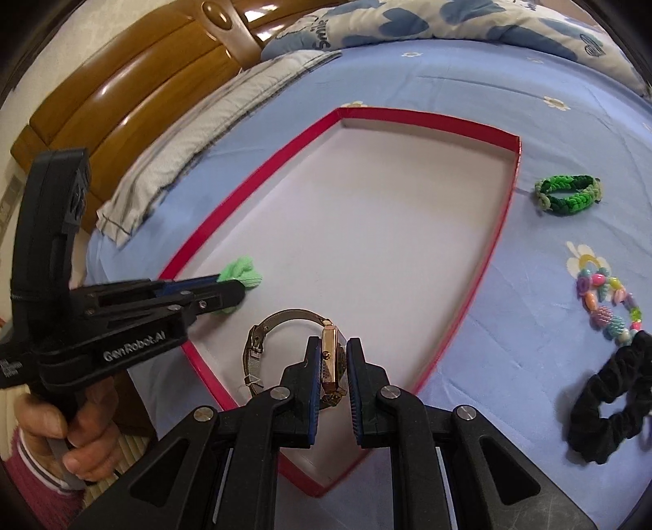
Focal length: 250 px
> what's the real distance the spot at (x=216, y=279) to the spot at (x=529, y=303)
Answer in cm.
21.2 cm
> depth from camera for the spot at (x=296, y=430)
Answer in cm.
6.4 cm
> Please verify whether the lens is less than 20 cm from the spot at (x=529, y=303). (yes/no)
Yes
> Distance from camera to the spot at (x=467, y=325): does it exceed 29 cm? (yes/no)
No
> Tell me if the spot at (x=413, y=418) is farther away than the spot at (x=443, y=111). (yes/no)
No
